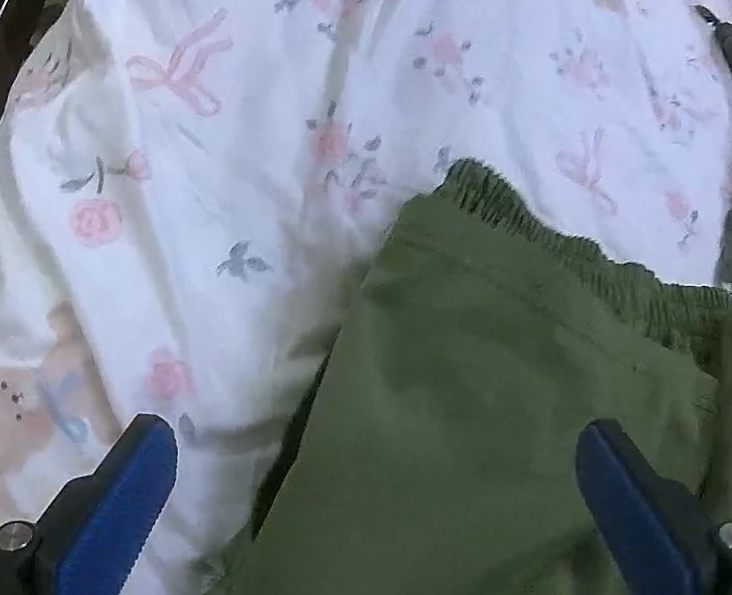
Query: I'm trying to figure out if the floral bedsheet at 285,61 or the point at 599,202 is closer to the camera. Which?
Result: That's the floral bedsheet at 285,61.
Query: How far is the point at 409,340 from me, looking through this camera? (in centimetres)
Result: Estimated at 19 centimetres.
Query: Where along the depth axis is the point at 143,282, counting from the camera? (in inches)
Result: I'd estimate 7 inches.
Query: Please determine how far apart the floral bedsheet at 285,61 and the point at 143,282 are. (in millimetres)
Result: Best guess: 128 millimetres.
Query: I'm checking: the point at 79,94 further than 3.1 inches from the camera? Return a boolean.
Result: True
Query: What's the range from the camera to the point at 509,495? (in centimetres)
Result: Depth: 18 centimetres.
